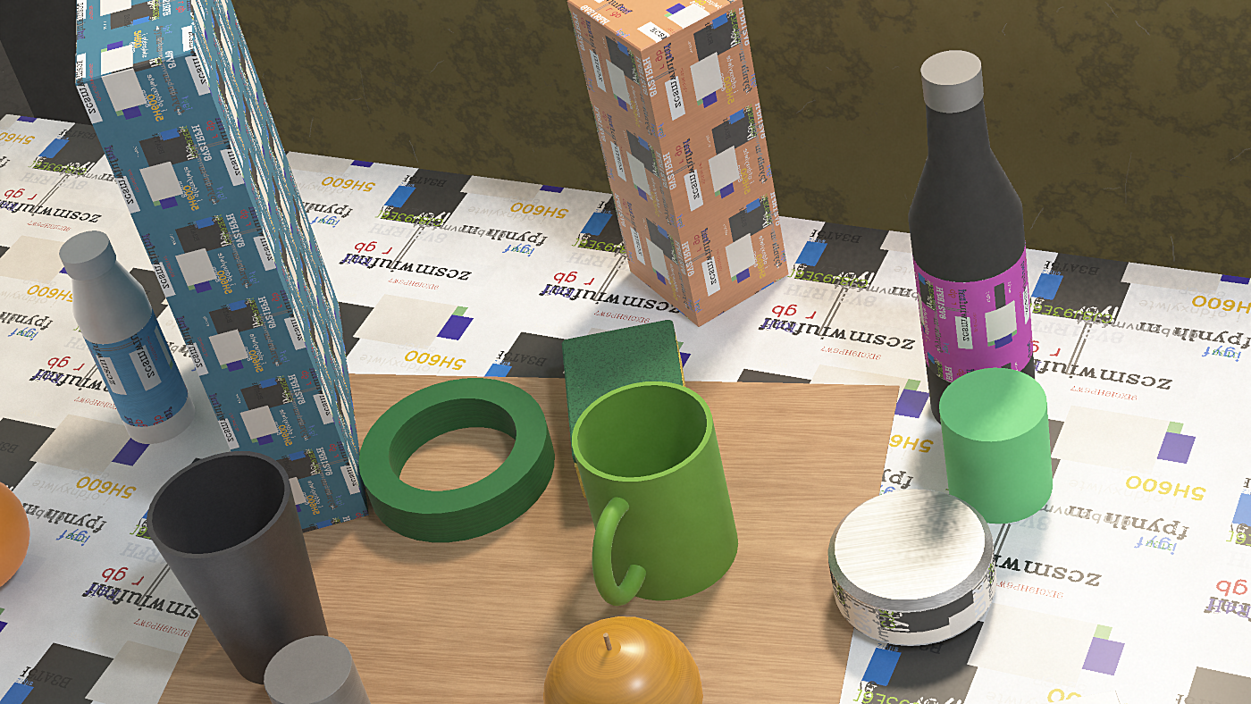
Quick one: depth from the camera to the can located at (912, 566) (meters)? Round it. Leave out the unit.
1.09
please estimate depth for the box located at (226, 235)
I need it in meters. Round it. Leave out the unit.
1.10
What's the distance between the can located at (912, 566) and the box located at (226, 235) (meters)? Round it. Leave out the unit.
0.39
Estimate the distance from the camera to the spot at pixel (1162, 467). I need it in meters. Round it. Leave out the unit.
1.16
